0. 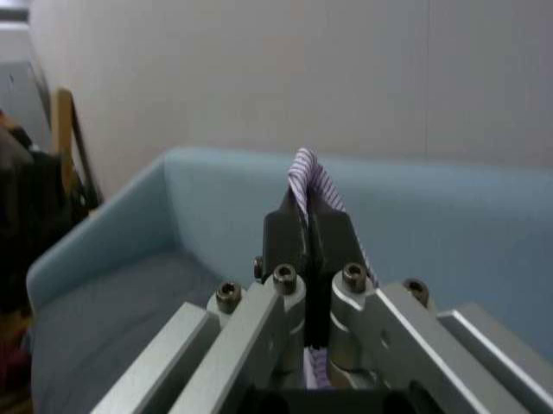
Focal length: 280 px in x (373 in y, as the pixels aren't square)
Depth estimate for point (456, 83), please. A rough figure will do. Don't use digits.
fifty-four centimetres
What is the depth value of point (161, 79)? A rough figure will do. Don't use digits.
one hundred thirty-nine centimetres
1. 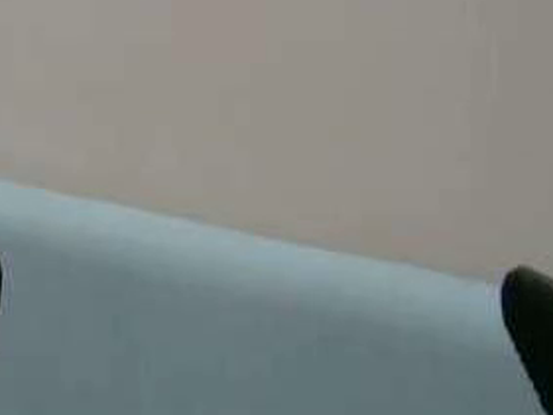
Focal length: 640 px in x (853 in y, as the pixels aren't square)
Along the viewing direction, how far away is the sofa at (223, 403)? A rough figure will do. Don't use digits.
sixty-eight centimetres
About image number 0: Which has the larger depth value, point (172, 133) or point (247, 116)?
point (172, 133)
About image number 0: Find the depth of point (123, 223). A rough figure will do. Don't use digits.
one hundred twenty-eight centimetres
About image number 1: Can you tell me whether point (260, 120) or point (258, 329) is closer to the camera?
point (258, 329)
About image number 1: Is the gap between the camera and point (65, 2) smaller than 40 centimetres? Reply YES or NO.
NO
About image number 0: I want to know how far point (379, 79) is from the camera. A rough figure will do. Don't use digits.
sixty-four centimetres
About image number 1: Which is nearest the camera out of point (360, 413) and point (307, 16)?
point (360, 413)
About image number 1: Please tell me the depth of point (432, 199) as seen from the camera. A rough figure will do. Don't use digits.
seventy-five centimetres
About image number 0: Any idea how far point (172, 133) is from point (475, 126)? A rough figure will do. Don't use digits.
one hundred twenty-nine centimetres
